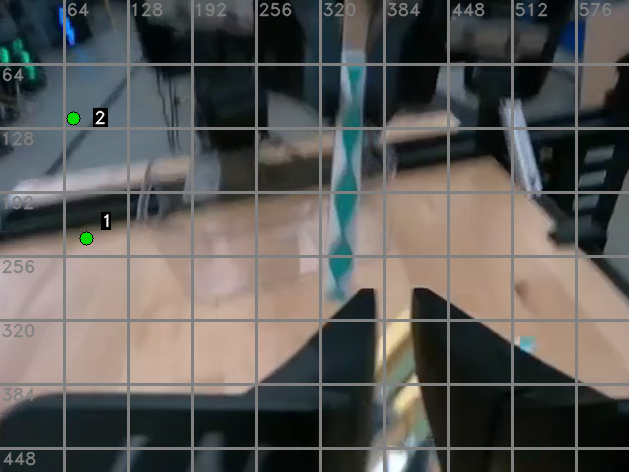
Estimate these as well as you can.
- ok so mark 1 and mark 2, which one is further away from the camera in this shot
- mark 2
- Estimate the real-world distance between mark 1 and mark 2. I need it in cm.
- 367.8cm
